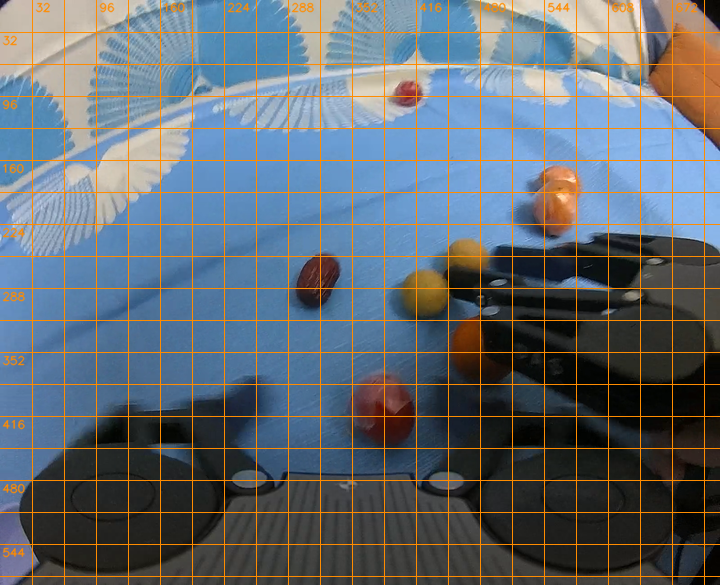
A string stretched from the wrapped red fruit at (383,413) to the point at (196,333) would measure 117mm.
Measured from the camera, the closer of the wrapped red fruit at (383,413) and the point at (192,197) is the wrapped red fruit at (383,413).
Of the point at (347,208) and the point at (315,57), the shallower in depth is the point at (347,208).
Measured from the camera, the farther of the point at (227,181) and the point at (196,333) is the point at (227,181).
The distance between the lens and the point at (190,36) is 253mm.
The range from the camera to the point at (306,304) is 188mm.
